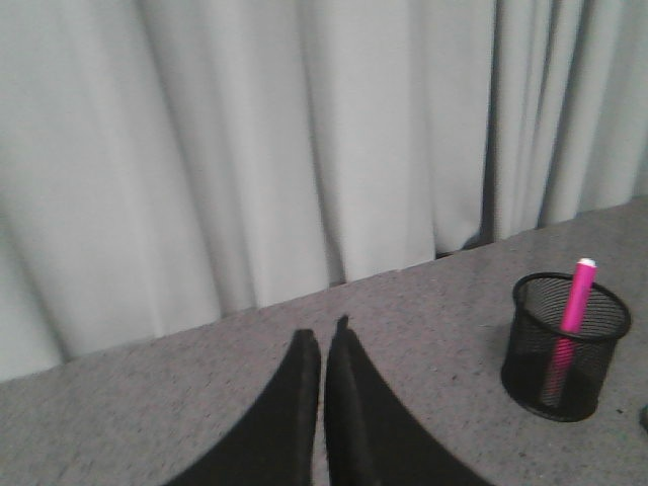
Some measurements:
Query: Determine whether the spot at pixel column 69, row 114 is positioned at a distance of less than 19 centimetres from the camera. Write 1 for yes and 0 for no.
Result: 0
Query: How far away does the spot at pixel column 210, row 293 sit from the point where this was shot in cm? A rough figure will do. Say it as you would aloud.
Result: fifty-two centimetres
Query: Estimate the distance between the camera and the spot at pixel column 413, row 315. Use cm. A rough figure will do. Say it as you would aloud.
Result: fifty-five centimetres
